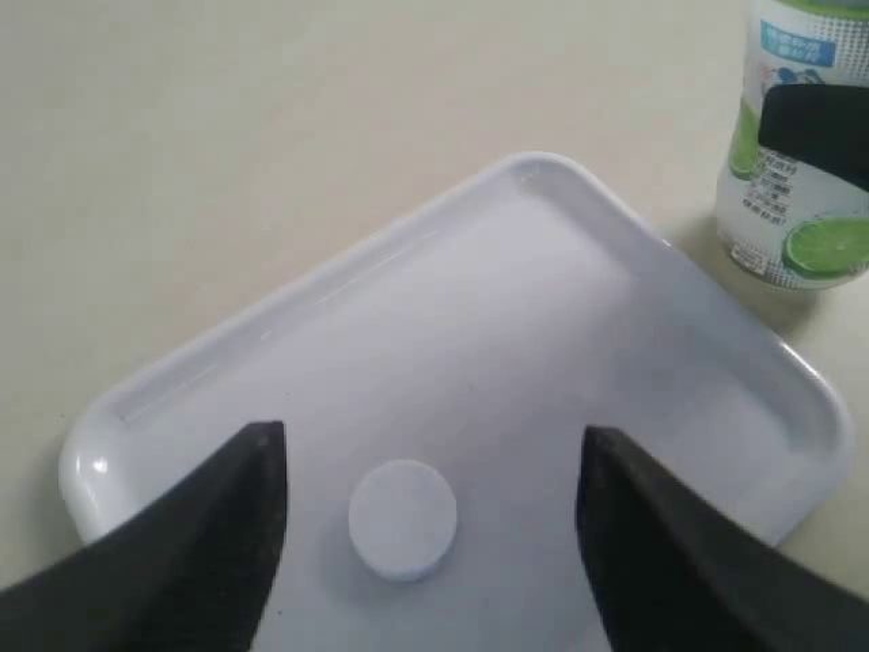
[request] Report the bottle's offset above or below the gripper's aim line in the tool frame.
[reply] 16 mm up
[request] In the gripper's own frame, what is the left/right and up/down move toward the white disc?
[reply] 12 mm to the left / 86 mm down
[request] How far are the gripper fingertips from the tray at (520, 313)?
[reply] roughly 184 mm
